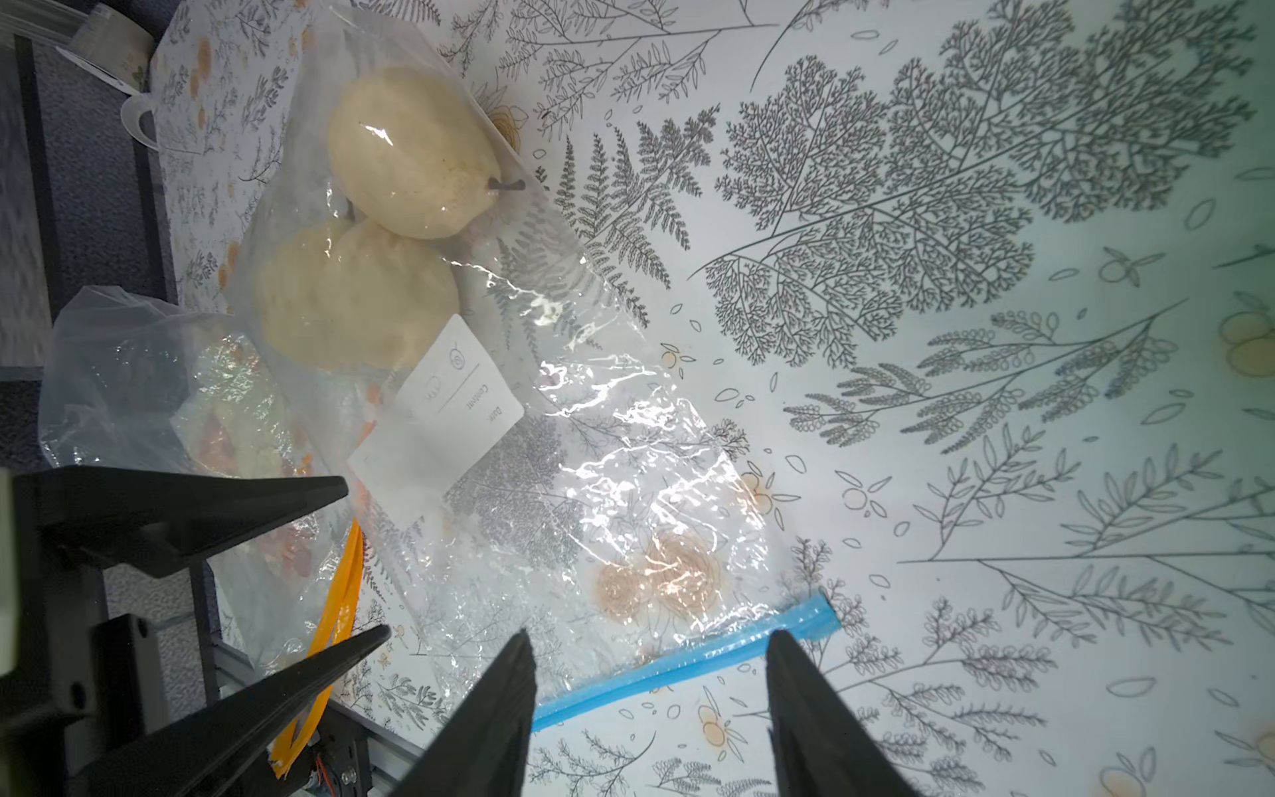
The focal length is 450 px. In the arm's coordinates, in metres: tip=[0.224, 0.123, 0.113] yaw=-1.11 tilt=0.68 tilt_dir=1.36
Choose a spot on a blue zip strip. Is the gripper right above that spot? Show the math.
Blue zip strip: pixel (807, 621)
Where the gripper would land: (783, 519)
Error right in the picture: about 0.010 m
Error up in the picture: about -0.038 m
Picture right, in the arm's axes = (cos(yaw), sin(yaw)) = (cos(-1.11), sin(-1.11)) = (0.445, -0.896)
Picture up, in the arm's axes = (-sin(yaw), cos(yaw)) = (0.896, 0.445)
Move = error right * picture right + error up * picture up = 0.010 * (0.445, -0.896) + (-0.038) * (0.896, 0.445) = (-0.030, -0.026) m
New position = tip + move = (0.224, 0.123) + (-0.030, -0.026) = (0.194, 0.097) m
Distance to move = sqrt((-0.030)^2 + (-0.026)^2) = 0.040 m
Lined up (within 0.02 m)? 0.040 >= 0.02, so no
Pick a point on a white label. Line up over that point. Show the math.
White label: pixel (453, 410)
Where the gripper would land: (783, 519)
Error right in the picture: about -0.213 m
Error up in the picture: about 0.031 m
Picture right, in the arm's axes = (cos(yaw), sin(yaw)) = (cos(-1.11), sin(-1.11)) = (0.445, -0.896)
Picture up, in the arm's axes = (-sin(yaw), cos(yaw)) = (0.896, 0.445)
Move = error right * picture right + error up * picture up = -0.213 * (0.445, -0.896) + 0.031 * (0.896, 0.445) = (-0.067, 0.205) m
New position = tip + move = (0.224, 0.123) + (-0.067, 0.205) = (0.157, 0.328) m
Distance to move = sqrt((-0.067)^2 + 0.205^2) = 0.216 m
Lined up before moving (within 0.02 m)? 0.216 >= 0.02, so no
